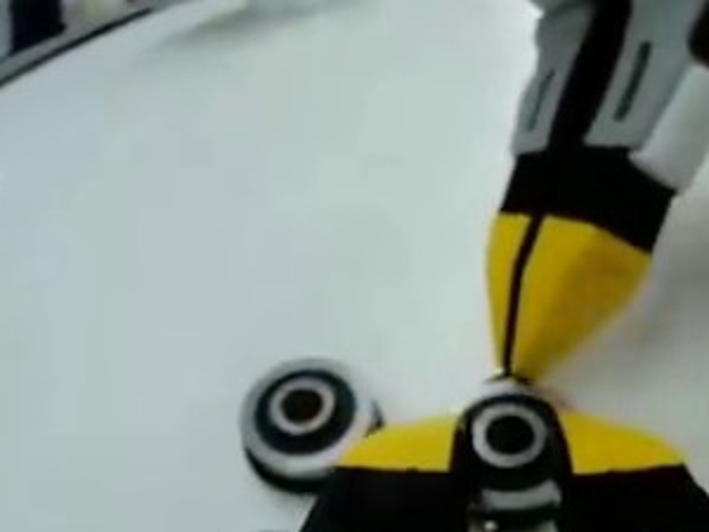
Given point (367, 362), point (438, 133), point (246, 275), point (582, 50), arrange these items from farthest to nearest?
point (438, 133) > point (246, 275) > point (367, 362) > point (582, 50)

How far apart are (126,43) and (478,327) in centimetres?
90.1

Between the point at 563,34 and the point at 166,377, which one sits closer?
the point at 563,34

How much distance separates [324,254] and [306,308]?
1.39 inches

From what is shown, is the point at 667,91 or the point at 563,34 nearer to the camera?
the point at 667,91

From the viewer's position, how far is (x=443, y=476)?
8.9 cm

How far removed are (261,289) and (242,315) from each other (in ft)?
0.055

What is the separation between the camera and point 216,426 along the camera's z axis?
172 mm

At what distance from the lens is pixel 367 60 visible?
45.9cm

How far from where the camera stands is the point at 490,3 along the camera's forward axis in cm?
60.9

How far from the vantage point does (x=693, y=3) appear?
97mm

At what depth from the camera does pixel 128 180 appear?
0.340 m

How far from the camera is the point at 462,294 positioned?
0.200 metres

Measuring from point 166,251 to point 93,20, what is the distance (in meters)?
2.421

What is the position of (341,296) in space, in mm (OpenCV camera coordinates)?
(-6, 13, 212)

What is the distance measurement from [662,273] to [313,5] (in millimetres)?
730

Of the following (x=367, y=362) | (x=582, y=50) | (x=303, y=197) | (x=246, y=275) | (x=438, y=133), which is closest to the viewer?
(x=582, y=50)

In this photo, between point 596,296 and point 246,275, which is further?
point 246,275

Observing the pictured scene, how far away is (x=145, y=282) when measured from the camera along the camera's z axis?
0.244 m

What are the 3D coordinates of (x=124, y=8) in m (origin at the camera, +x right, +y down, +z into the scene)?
(-1.264, -1.192, 2.143)

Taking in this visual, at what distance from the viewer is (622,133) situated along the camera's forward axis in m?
0.112

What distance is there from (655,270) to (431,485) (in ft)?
0.503

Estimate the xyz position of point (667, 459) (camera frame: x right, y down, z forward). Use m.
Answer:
(0.055, 0.040, 0.077)
